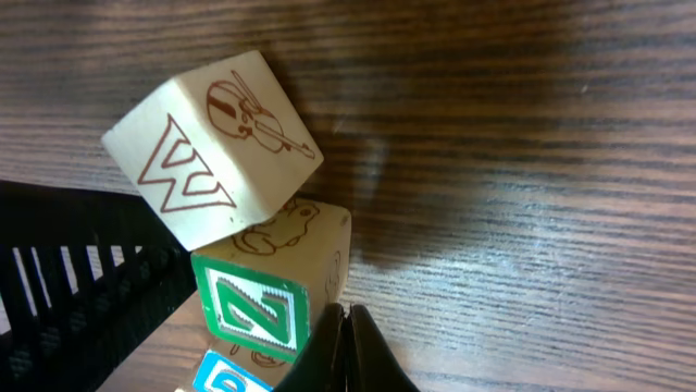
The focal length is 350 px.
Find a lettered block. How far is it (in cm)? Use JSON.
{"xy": [211, 146], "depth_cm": 6.2}
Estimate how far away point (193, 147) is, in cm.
6.3
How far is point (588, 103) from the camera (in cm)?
6.8
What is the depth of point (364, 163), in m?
0.091
